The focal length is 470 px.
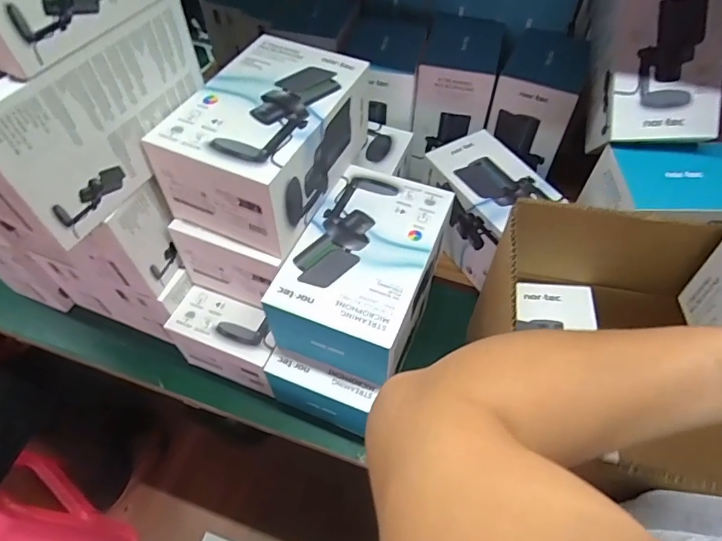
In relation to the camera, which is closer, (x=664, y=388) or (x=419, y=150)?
(x=664, y=388)

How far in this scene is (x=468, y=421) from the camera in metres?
0.231

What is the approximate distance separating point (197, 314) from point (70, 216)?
0.724ft

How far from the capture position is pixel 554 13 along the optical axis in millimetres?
736

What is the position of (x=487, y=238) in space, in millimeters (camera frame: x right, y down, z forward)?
(177, -44, 657)

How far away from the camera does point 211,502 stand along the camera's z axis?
139.5 cm

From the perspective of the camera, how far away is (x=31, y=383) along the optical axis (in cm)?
118.8

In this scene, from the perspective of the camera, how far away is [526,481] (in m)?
0.184

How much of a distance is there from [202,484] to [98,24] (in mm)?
1325

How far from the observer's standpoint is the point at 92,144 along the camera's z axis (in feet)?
1.413

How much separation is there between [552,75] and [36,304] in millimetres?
911

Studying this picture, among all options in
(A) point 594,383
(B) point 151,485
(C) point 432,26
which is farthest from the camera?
(B) point 151,485

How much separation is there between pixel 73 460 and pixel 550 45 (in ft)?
4.756

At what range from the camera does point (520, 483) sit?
7.15 inches

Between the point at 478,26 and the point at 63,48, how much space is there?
0.634 meters

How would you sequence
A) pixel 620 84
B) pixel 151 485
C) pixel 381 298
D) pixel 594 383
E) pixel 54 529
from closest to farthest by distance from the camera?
1. pixel 594 383
2. pixel 381 298
3. pixel 620 84
4. pixel 54 529
5. pixel 151 485

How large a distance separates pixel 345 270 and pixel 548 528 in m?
0.389

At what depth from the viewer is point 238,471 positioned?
4.683 feet

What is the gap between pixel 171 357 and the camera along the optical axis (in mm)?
714

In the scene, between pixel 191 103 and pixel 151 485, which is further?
pixel 151 485

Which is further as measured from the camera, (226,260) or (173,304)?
(173,304)

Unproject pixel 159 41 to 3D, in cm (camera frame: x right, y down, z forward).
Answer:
(-19.5, -22.2, 45.7)

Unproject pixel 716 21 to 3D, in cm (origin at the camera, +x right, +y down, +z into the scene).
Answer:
(38.8, -27.2, 51.4)
